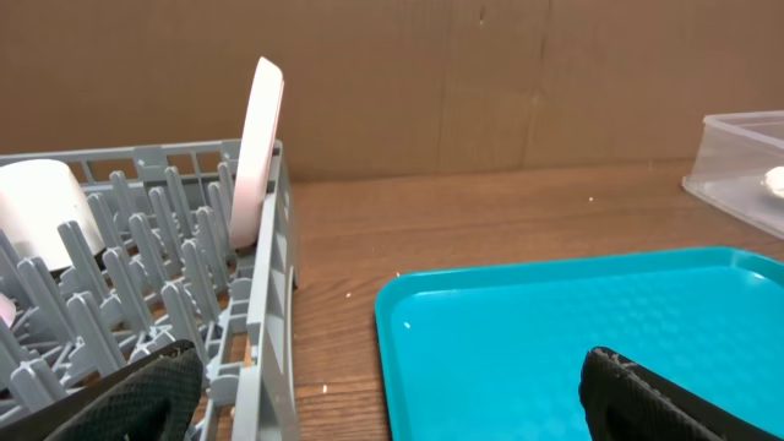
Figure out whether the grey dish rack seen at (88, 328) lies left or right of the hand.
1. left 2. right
1
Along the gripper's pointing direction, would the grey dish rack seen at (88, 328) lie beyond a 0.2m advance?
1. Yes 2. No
2
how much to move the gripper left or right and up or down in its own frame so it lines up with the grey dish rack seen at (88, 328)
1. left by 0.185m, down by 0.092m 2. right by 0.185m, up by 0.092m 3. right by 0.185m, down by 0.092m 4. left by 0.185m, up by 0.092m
1
